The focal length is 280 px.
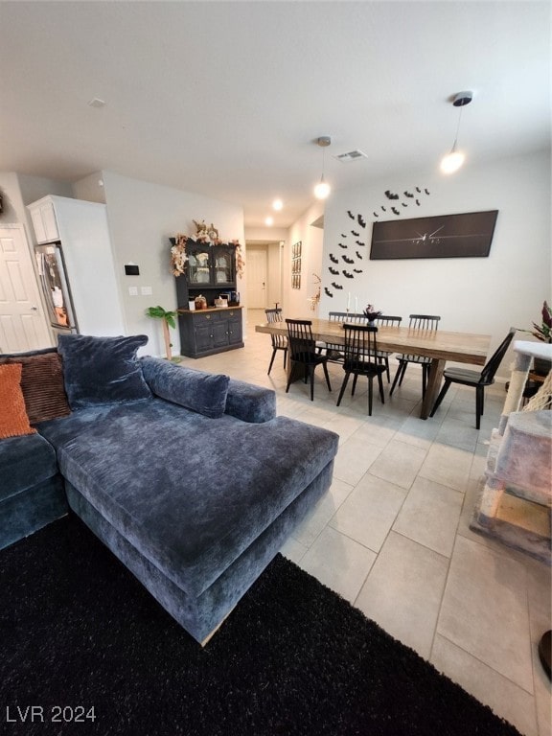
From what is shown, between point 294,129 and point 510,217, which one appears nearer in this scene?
point 294,129

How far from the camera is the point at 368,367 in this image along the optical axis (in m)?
2.97

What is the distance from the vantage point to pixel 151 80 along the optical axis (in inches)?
79.2

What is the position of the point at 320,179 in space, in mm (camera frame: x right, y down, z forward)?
(654, -2765, 4062)

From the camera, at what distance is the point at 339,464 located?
6.98 feet

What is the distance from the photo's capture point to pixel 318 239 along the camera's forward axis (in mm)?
5891

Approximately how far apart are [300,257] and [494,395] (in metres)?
5.20

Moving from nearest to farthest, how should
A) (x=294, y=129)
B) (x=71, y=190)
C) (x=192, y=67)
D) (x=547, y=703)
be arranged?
(x=547, y=703) < (x=192, y=67) < (x=294, y=129) < (x=71, y=190)

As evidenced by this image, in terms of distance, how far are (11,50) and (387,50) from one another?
94.1 inches

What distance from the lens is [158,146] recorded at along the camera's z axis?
3041 millimetres

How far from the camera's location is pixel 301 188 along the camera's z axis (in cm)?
448

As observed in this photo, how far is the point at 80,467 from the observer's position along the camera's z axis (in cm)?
135

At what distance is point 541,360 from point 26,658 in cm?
431

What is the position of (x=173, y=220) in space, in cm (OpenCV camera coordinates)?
(-172, -248, 467)

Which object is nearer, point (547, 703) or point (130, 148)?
point (547, 703)

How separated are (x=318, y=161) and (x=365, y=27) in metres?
1.93

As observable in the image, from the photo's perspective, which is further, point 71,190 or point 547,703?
point 71,190

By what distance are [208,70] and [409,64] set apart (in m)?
1.37

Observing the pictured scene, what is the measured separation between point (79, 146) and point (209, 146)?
4.75ft

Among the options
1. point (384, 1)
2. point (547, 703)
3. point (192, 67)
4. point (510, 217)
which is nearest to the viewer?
point (547, 703)

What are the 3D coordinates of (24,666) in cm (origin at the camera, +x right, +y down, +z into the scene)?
(-91, 108, 100)

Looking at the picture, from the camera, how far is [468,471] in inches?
80.4

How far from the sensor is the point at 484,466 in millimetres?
2100
